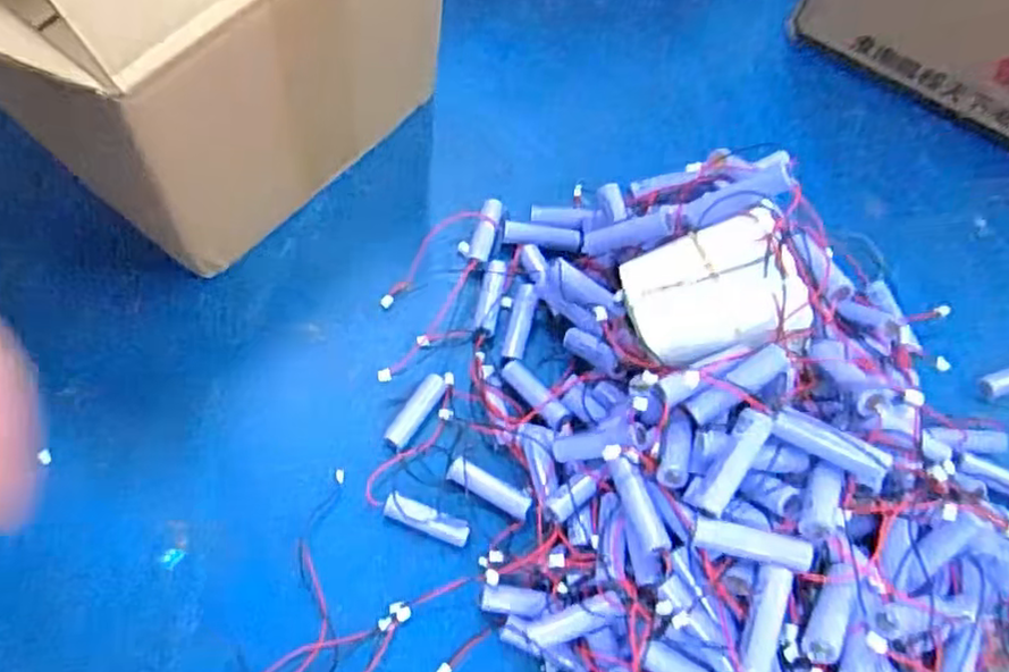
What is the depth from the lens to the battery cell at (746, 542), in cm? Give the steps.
Edge pixels: (693, 533), (813, 558)
Physical size across the view ≈ 5.5 cm
Size in pixels = √((813 - 693)² + (558 - 533)²) = 123 px
Focal length ≈ 750 px
Distance from the camera = focal length × physical size / size in pixels = 750 × 5.5 / 123 = 33.5 cm
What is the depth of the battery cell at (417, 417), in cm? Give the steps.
Edge pixels: (448, 375), (393, 450)
Physical size across the view ≈ 5.6 cm
Size in pixels = √((448 - 393)² + (450 - 375)²) = 93 px
Distance from the camera = focal length × physical size / size in pixels = 750 × 5.6 / 93 = 45.2 cm
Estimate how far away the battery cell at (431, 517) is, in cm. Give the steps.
Edge pixels: (384, 503), (468, 538)
Physical size across the view ≈ 5.2 cm
Size in pixels = √((468 - 384)² + (538 - 503)²) = 91 px
Distance from the camera = focal length × physical size / size in pixels = 750 × 5.2 / 91 = 42.9 cm
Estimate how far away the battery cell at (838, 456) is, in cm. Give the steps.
Edge pixels: (773, 416), (888, 477)
Physical size across the view ≈ 5.9 cm
Size in pixels = √((888 - 773)² + (477 - 416)²) = 130 px
Distance from the camera = focal length × physical size / size in pixels = 750 × 5.9 / 130 = 34.0 cm
